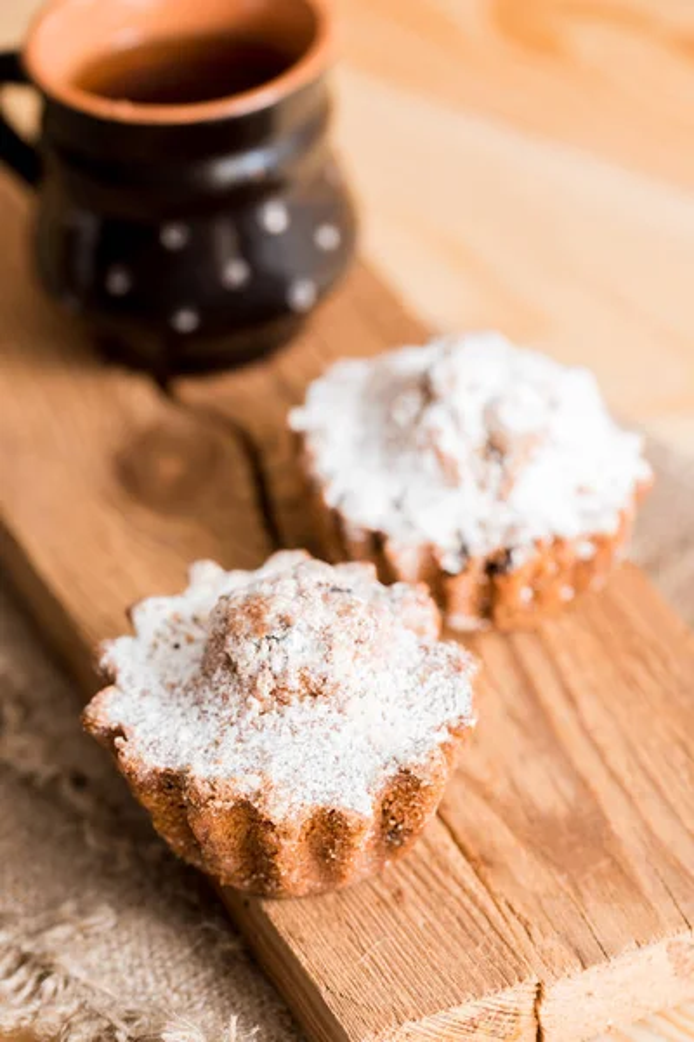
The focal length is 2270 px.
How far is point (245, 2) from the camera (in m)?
0.544
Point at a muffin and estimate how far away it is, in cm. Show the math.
Position in the image: (287, 719)
Edges: (85, 719), (471, 723)
Size in pixels = √((471 − 85)² + (723 − 719)²) = 386 px
Physical size ≈ 7.3 cm
Depth = focal length × physical size / size in pixels = 2270 × 7.3 / 386 = 42.9 cm
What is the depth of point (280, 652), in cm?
42.9
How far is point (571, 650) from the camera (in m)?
0.492
